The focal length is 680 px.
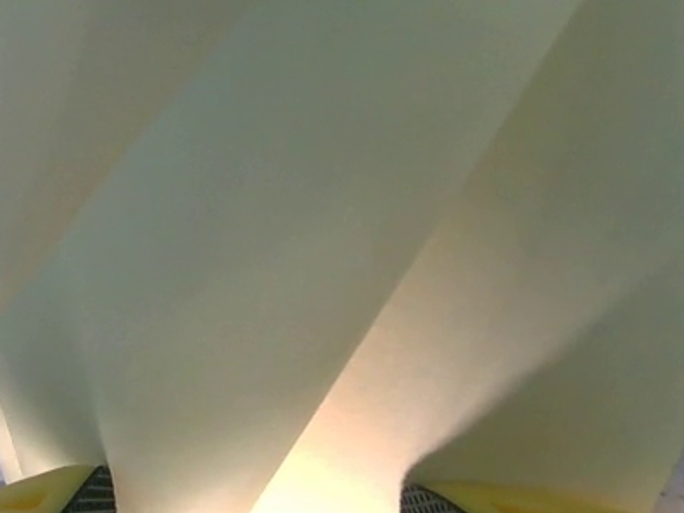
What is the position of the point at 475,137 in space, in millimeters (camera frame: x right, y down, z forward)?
(12, -11, 64)

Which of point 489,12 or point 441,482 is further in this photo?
point 441,482

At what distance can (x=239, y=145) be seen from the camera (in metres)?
0.068

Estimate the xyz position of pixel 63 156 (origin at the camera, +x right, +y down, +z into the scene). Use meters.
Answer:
(-0.032, -0.012, 0.075)

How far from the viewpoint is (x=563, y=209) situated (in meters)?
0.066

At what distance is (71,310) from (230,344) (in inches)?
0.88

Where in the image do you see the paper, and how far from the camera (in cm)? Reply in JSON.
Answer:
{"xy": [278, 208], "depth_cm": 7.0}

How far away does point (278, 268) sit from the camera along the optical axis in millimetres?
73

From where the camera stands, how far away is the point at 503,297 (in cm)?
7.2

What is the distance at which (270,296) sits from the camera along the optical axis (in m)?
0.076

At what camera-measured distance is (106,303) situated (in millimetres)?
82

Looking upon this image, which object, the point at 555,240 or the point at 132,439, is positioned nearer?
the point at 555,240

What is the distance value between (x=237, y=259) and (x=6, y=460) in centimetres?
6.9

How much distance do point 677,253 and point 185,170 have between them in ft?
0.159

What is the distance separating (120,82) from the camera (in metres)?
0.068

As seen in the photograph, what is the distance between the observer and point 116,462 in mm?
96
